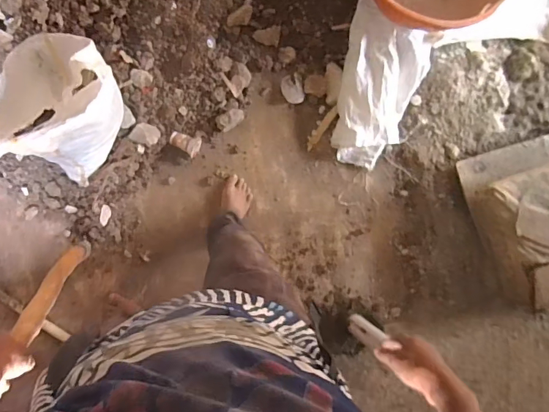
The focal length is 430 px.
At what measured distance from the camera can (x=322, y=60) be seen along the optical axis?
138.9 cm

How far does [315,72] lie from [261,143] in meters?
0.29

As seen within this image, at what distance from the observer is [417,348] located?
0.63 meters

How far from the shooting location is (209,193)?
133.5 centimetres

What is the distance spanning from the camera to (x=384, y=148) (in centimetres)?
141.9

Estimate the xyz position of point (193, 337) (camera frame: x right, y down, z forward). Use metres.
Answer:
(-0.066, 0.104, 0.346)

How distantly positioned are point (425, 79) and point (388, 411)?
3.180 ft

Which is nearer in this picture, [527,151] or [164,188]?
[164,188]

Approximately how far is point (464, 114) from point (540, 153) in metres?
0.28

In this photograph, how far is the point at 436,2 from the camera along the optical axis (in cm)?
124.8

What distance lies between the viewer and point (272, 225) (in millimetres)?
1397

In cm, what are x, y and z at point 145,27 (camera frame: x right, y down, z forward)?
(-37.9, -52.4, 120.3)

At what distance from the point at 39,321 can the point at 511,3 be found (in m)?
1.59

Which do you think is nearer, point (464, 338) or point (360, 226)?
point (464, 338)

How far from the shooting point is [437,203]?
56.97 inches

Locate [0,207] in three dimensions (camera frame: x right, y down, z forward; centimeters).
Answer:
(-78.5, 0.5, 116.8)

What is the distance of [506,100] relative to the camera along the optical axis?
1.47m

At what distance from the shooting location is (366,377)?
122.1 centimetres

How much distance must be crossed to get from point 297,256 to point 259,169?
0.31 m

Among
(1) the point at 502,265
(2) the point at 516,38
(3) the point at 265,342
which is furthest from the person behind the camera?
(2) the point at 516,38

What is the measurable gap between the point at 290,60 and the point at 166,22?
0.40 metres

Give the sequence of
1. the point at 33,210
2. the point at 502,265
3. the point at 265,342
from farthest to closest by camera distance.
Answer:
1. the point at 502,265
2. the point at 33,210
3. the point at 265,342

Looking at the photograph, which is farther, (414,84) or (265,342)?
(414,84)
